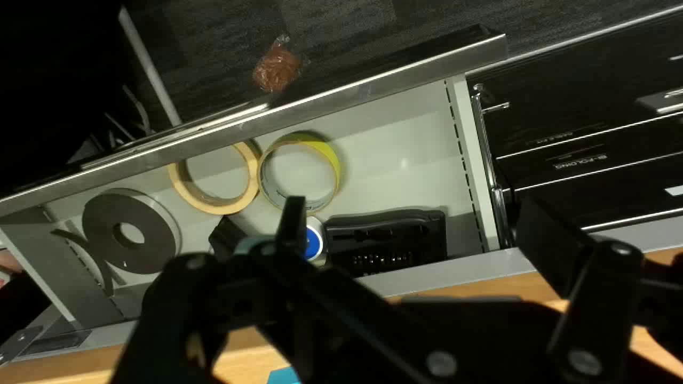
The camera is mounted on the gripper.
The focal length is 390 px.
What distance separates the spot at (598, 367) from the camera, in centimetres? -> 6.7cm or so.
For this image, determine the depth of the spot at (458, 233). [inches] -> Its depth is about 16.6in.
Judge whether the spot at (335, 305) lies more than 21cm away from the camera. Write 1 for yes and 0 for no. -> 0
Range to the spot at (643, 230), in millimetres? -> Looks like 293mm.
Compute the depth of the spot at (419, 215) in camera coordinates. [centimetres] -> Somewhere near 39.8cm.
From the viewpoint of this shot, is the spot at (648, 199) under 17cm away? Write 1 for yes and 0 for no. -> 0
